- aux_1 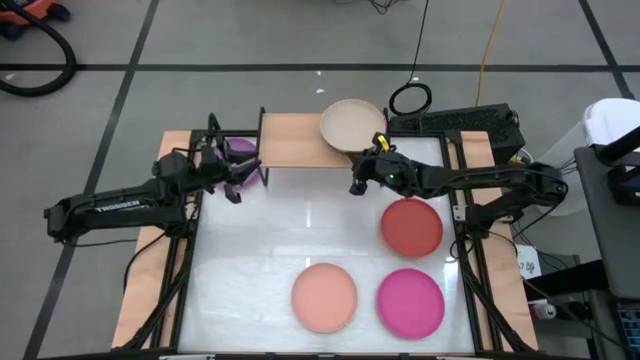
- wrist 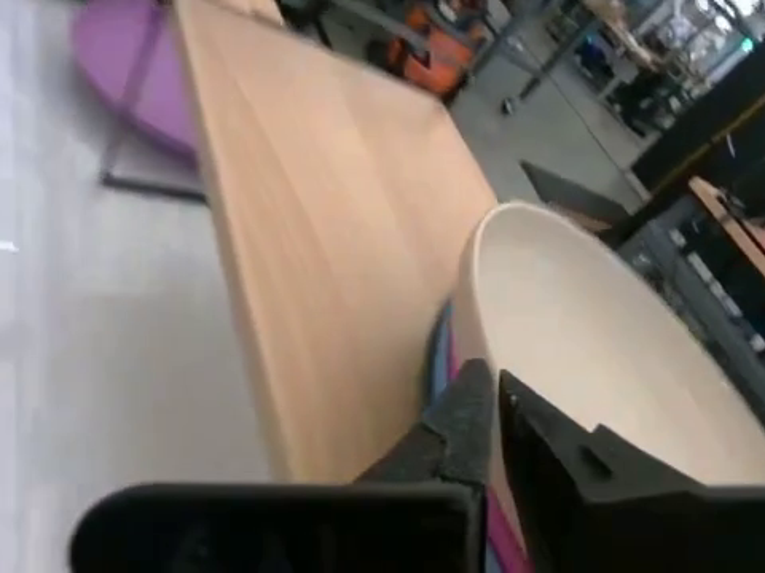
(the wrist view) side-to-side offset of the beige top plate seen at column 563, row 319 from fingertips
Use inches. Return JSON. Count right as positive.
{"right_in": 1.9}
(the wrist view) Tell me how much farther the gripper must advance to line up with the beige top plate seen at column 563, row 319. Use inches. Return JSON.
{"value_in": 4.8}
